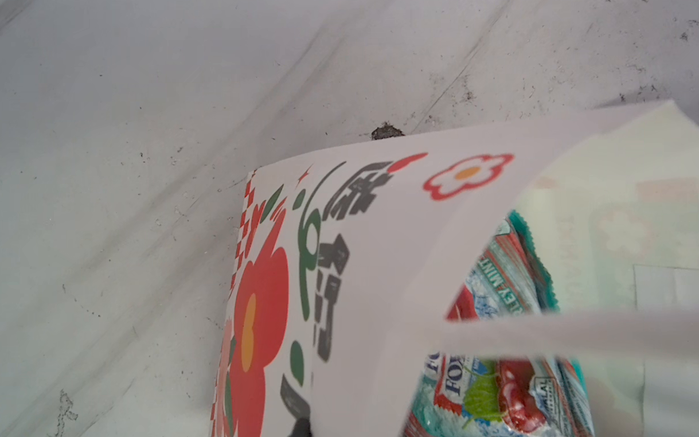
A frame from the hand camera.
Using depth, how far is the spot at pixel (128,147) from the spot at pixel (696,85)? Reply in plain English.
Estimated: 56 cm.
Which one is closer to the lens, the spot at pixel (489,12) or the spot at pixel (301,269), in this image? Reply in plain English.
The spot at pixel (301,269) is the nearer one.
Distance of the spot at pixel (696,85) from the lens? Reply in plain English.
The camera is 42 cm from the spot at pixel (696,85).
